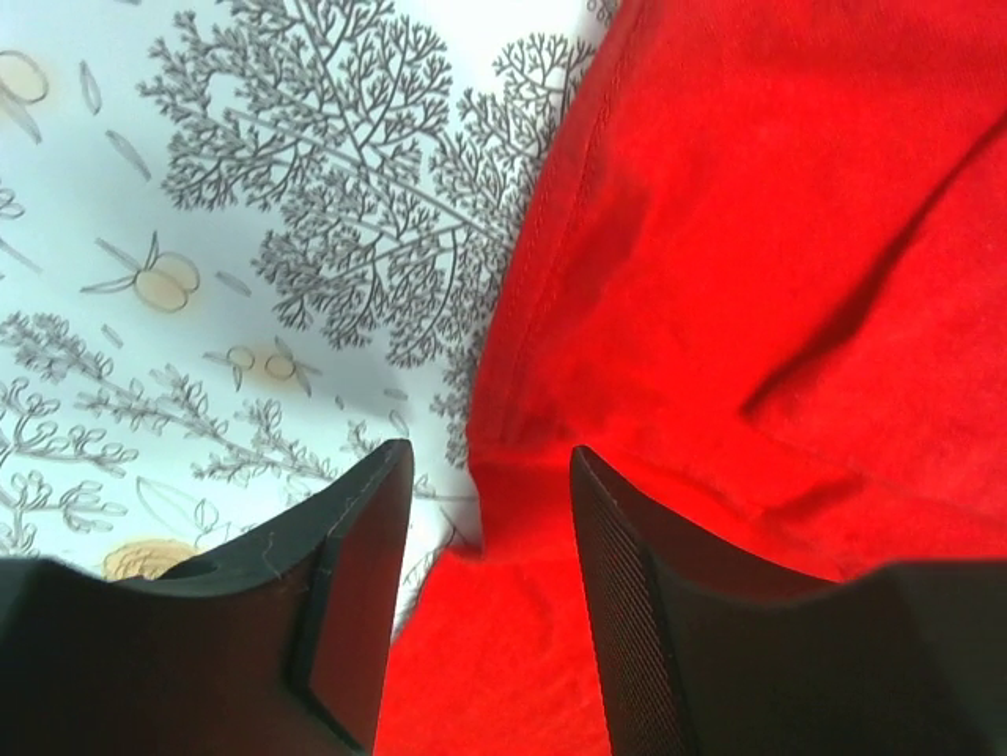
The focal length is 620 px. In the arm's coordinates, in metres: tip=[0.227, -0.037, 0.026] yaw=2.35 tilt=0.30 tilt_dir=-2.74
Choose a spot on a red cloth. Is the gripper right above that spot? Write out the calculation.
Red cloth: pixel (752, 303)
Going straight down, the gripper lands at: (480, 426)
Gap right in the picture ≈ 0.063 m
Gap up in the picture ≈ 0.034 m
Picture right, in the arm's axes = (cos(yaw), sin(yaw)) = (cos(2.35), sin(2.35)) = (-0.703, 0.711)
Picture up, in the arm's axes = (-sin(yaw), cos(yaw)) = (-0.711, -0.703)
Move = gap right · picture right + gap up · picture up = 0.063 · (-0.703, 0.711) + 0.034 · (-0.711, -0.703) = (-0.068, 0.021) m
Target = tip + move = (0.227, -0.037) + (-0.068, 0.021) = (0.159, -0.016) m
Length of the move = √((-0.068)² + 0.021²) = 0.071 m
Lined up (within 0.02 m)? 0.071 ≥ 0.02, so no
